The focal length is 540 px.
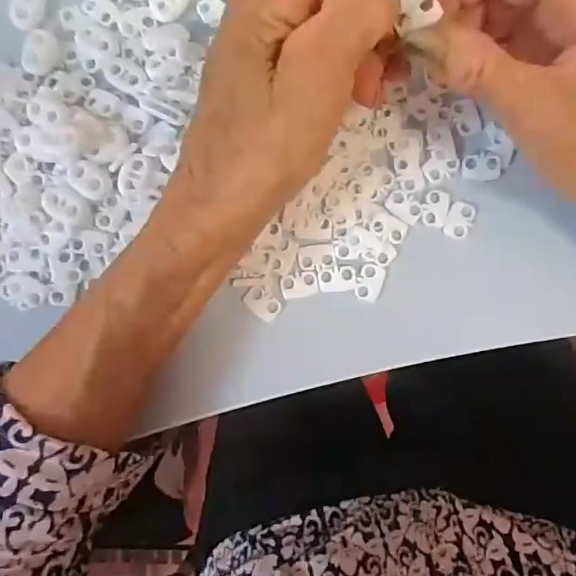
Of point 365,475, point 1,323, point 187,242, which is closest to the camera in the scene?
point 187,242

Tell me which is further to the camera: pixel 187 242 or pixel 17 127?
pixel 17 127

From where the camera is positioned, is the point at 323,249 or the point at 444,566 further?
the point at 444,566

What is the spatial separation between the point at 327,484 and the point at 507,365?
20.2 centimetres

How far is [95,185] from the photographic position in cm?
27.1

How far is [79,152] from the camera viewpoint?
0.269 m

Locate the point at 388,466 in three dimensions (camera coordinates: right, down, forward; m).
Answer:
(0.096, 0.167, 0.502)

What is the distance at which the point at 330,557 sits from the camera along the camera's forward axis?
14.14 inches

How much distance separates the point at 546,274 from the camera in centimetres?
24.8

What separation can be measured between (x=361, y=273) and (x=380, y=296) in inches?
0.57

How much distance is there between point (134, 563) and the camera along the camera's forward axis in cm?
107.5

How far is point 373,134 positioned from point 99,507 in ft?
0.696

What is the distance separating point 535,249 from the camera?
0.249 m

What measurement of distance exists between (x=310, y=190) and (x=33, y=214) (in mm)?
132

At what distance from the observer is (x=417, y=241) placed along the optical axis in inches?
10.23

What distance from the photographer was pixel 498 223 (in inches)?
9.96

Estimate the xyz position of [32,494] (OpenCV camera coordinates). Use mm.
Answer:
(-95, 78, 222)

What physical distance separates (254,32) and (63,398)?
0.501 ft

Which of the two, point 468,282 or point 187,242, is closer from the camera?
point 187,242

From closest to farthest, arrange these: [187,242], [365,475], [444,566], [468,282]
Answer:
[187,242] < [468,282] < [444,566] < [365,475]

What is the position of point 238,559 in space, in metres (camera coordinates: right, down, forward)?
(-0.033, 0.197, 0.406)

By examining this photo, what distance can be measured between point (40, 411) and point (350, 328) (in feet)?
0.439

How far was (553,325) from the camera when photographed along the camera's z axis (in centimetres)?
24.6
